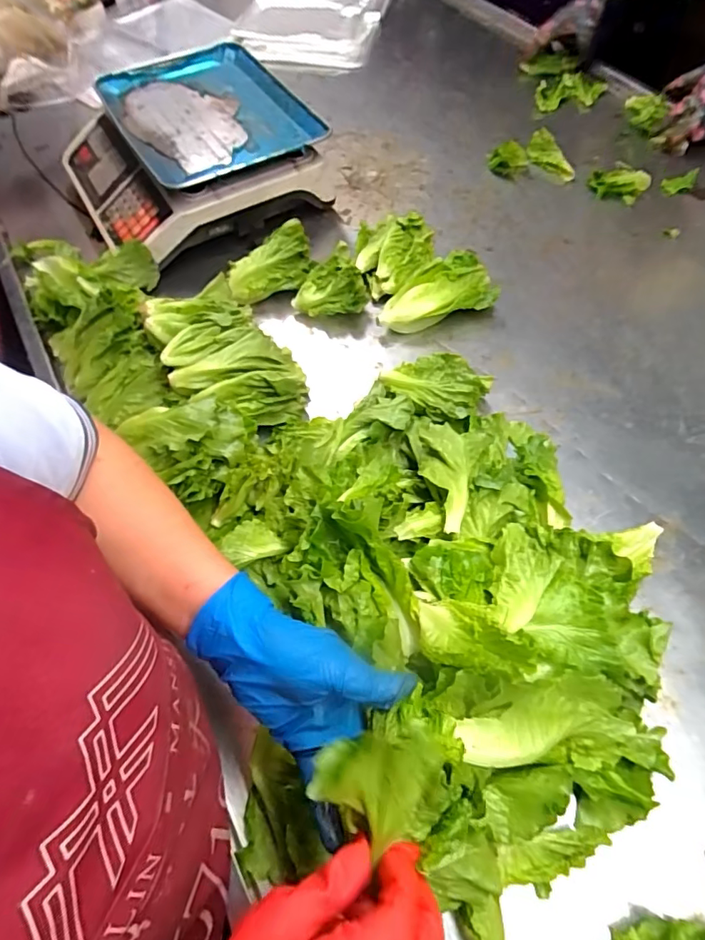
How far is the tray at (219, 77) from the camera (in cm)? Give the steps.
Opposite edges: (95, 83), (328, 134)
Actual span ≈ 34.8 cm
Span in the image = √((328 − 95)² + (134 − 83)²) = 239 px
Focal length ≈ 500 px
Depth = focal length × actual span / span in the image = 500 × 34.8 / 239 = 72.8 cm
